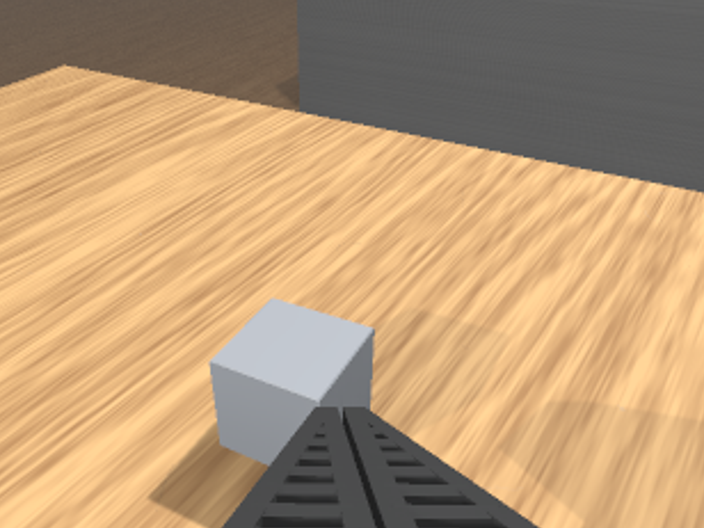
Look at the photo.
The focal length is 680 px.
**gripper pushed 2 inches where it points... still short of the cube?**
nope

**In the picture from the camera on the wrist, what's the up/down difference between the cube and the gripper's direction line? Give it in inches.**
up 0.2

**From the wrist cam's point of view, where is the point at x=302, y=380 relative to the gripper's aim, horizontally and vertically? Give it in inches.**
left 0.3, up 0.2

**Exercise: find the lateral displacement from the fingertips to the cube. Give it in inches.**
left 0.4

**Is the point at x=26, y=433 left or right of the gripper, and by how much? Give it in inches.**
left 3.3

